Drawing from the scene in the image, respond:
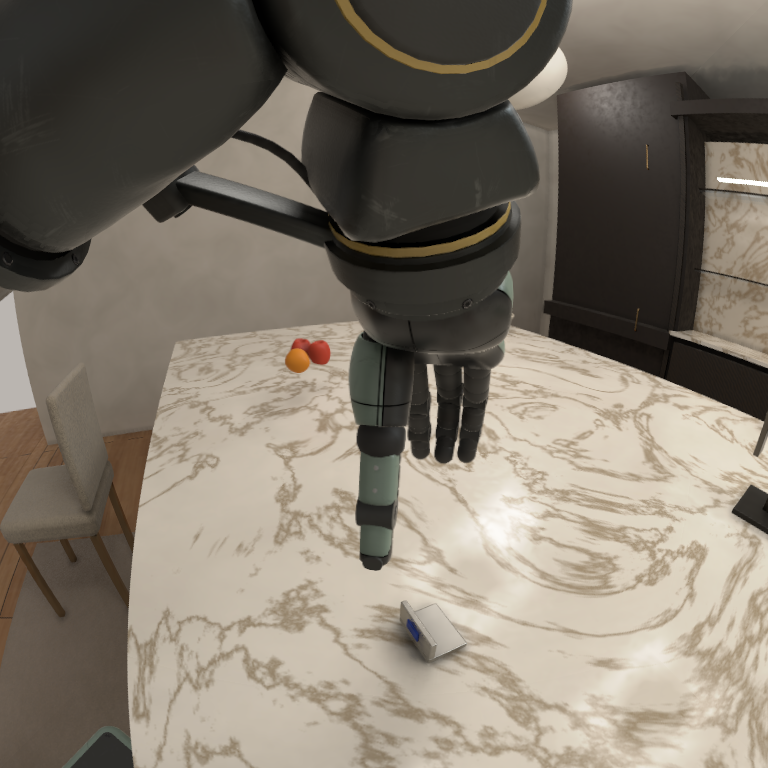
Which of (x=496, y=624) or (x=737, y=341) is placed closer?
(x=496, y=624)

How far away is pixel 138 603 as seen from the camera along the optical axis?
387 millimetres

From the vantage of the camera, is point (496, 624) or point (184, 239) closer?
point (496, 624)

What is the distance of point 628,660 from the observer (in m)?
0.313

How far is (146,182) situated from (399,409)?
0.130m

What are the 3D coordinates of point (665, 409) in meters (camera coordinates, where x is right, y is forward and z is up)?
(0.835, 0.971, -0.076)

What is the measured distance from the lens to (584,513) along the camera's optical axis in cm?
58.0

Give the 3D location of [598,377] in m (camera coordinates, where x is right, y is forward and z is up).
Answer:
(0.739, 1.231, 0.022)

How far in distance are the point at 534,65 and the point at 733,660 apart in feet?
1.962

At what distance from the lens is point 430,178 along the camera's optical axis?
0.081m

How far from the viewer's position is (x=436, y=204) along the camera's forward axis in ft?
0.284

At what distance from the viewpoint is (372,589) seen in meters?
0.455

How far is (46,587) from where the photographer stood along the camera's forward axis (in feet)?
3.364

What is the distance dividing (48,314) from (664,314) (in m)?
4.152

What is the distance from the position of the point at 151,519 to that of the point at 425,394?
21.53 inches

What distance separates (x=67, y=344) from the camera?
7.424 feet

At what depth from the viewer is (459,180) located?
0.273 ft

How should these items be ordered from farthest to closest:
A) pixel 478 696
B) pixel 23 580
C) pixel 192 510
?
pixel 23 580, pixel 192 510, pixel 478 696

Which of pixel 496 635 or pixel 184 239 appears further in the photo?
pixel 184 239

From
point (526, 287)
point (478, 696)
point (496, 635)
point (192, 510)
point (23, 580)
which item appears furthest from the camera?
point (526, 287)

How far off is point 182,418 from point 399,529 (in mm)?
641

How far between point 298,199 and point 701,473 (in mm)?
2897

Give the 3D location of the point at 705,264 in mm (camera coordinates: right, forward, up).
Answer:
(1995, 1815, 742)
